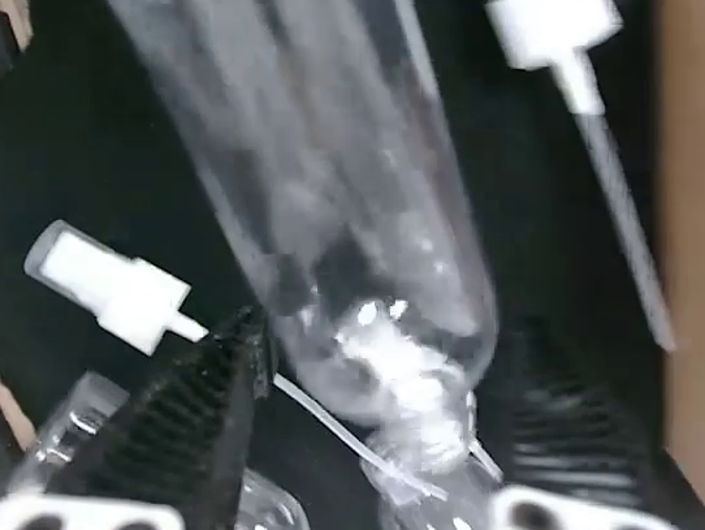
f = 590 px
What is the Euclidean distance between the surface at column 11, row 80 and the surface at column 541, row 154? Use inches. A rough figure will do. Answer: About 6 in.
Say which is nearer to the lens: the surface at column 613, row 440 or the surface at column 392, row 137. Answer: The nearer one is the surface at column 613, row 440.
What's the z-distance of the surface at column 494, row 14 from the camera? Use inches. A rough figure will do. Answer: Somewhere near 6 in.
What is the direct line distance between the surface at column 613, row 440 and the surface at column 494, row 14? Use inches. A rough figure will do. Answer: Roughly 4 in.
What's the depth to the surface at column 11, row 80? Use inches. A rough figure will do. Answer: 6 in.
